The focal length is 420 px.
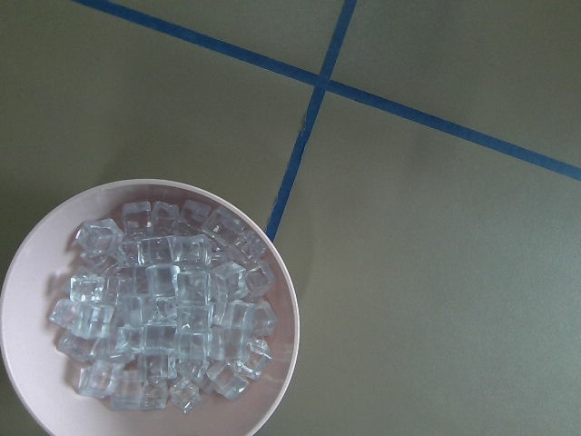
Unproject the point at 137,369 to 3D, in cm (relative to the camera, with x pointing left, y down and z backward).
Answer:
(12.2, 12.1, -33.2)

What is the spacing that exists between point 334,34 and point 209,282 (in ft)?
0.770

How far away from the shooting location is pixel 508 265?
1.245 feet

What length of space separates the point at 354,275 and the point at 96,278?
0.214m

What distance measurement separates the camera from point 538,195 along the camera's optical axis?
37.5 centimetres

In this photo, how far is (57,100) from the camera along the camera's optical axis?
36.6 cm

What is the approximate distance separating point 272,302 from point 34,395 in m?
0.178

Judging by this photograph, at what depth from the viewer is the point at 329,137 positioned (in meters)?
0.371

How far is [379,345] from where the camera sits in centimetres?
38.3

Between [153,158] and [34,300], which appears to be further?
[153,158]

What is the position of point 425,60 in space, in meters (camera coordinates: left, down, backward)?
(-0.117, -0.136, -0.366)

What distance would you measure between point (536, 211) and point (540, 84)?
0.112 m

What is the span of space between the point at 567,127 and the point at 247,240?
0.301 metres

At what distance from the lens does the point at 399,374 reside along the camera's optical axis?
1.264ft

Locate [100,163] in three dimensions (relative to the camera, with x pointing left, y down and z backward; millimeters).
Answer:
(169, -47, -370)

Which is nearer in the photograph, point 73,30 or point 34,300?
point 34,300

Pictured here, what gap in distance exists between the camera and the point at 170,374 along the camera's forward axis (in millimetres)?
333

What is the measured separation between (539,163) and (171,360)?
14.02 inches

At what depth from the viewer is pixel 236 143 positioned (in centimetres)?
37.0

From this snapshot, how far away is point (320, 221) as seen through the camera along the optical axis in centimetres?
37.6
